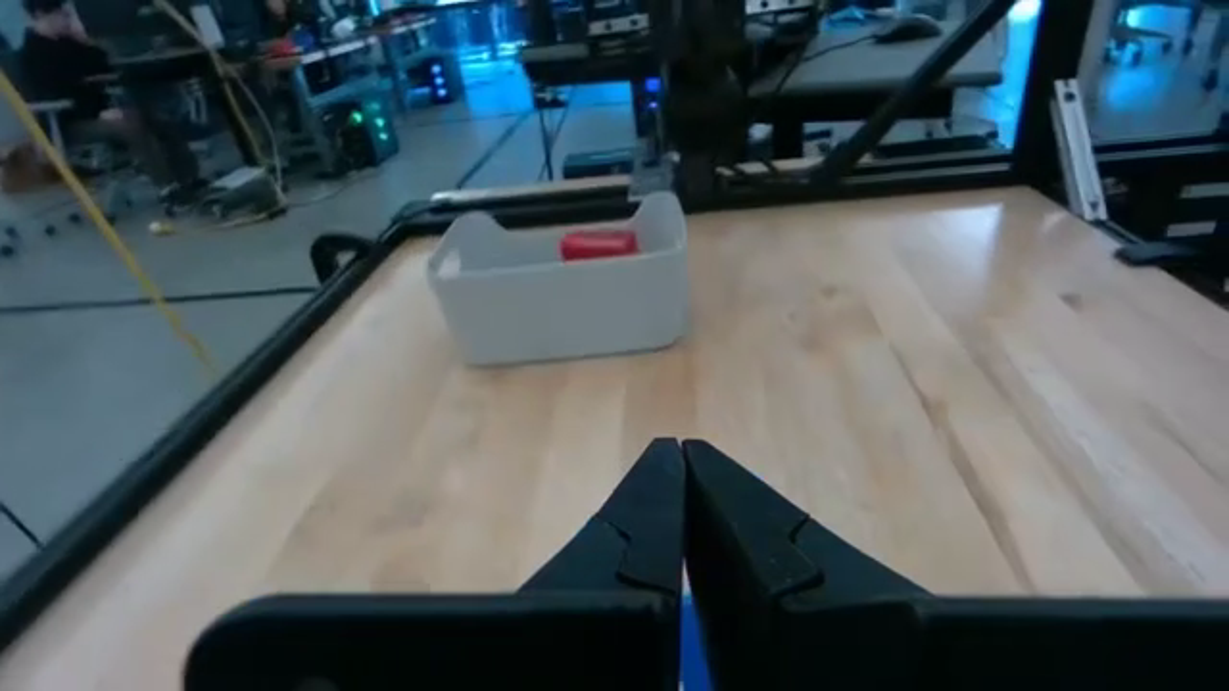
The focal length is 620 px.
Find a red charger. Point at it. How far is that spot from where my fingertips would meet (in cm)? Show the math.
Where the fingertips would meet: at (677, 459), depth ≈ 11.0 cm
Red charger: at (586, 242), depth ≈ 49.5 cm
Forward = object depth - fingertip depth = 49.5 - 11.0 = 38.5 cm
Right of the fingertips ≈ -3.6 cm
Down from the fingertips ≈ -10.5 cm
Straight-line distance = √(forward² + right² + down²) = √(38.5² + (-3.6)² + (-10.5)²) = 40.1 cm
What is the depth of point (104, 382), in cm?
228.9
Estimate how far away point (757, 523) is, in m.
0.073
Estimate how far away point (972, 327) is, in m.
0.457
